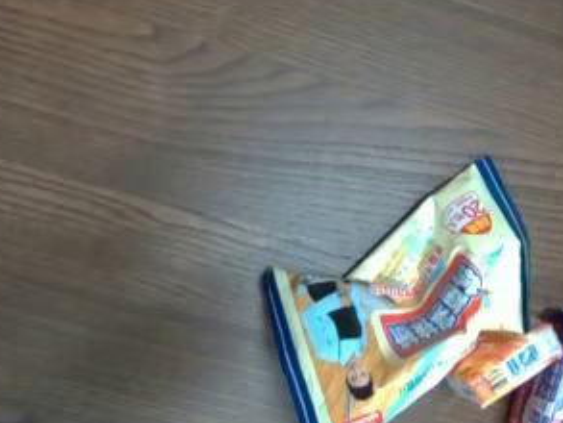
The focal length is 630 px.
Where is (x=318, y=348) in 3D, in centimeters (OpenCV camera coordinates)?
(2.4, 9.0, 40.4)

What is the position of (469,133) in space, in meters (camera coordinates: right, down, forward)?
(0.147, -0.060, 0.482)

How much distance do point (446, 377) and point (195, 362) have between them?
182 mm

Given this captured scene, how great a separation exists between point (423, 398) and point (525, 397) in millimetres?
75

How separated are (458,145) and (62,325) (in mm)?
320

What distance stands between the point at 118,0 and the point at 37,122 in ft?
0.34

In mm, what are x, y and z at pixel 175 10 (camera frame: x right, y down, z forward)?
(-76, -145, 461)

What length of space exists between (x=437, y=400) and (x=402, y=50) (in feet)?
0.88

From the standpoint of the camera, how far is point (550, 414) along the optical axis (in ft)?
1.39

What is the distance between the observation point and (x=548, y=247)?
1.586ft

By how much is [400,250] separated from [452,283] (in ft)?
0.17

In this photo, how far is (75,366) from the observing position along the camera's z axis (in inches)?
17.17

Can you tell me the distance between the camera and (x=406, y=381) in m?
0.39

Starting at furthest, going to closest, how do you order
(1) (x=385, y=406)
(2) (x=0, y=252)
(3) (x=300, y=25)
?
(3) (x=300, y=25) > (2) (x=0, y=252) > (1) (x=385, y=406)

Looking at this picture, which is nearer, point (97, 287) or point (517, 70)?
point (97, 287)

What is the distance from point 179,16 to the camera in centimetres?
46.1

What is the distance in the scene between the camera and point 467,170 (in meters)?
0.47

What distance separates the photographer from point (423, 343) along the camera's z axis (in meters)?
0.40

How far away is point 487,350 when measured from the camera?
427mm

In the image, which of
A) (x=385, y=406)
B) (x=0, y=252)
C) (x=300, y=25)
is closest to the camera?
(x=385, y=406)

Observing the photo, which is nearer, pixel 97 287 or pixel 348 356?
pixel 348 356

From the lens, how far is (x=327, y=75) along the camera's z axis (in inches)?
18.56

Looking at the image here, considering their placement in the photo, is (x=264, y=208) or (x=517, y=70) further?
(x=517, y=70)
